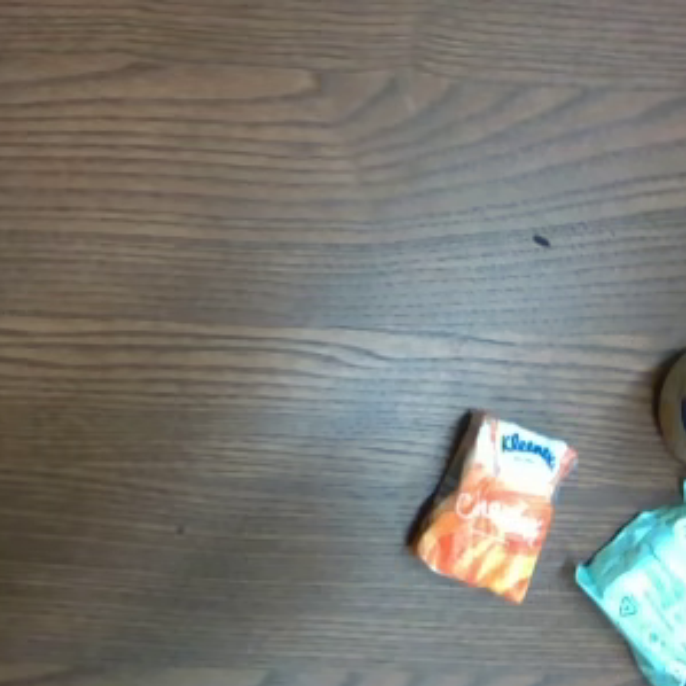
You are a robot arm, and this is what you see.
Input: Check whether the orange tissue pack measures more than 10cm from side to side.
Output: No
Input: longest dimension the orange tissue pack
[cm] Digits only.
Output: 7.1
